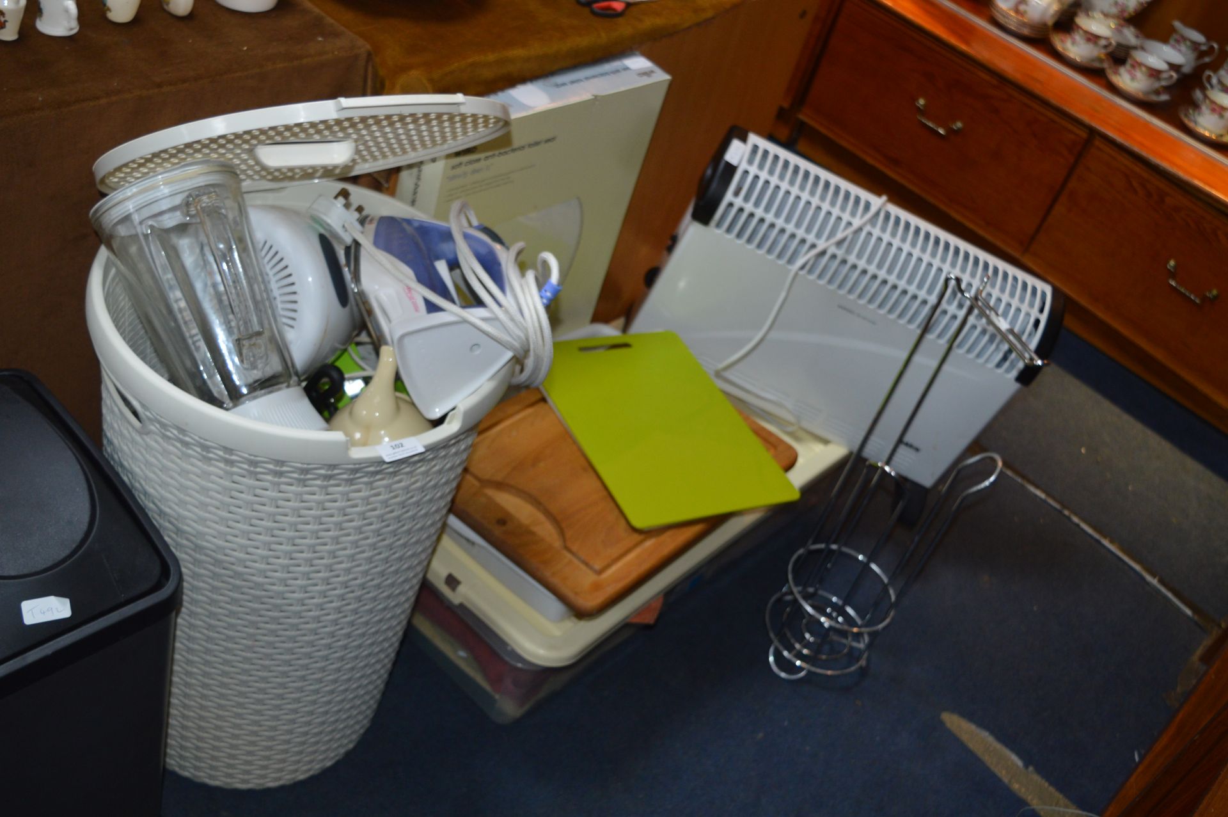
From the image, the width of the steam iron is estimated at 0.13 m.
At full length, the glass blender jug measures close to 0.25 m.
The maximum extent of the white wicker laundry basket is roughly 0.52 m.
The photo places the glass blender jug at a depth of 1.44 m.
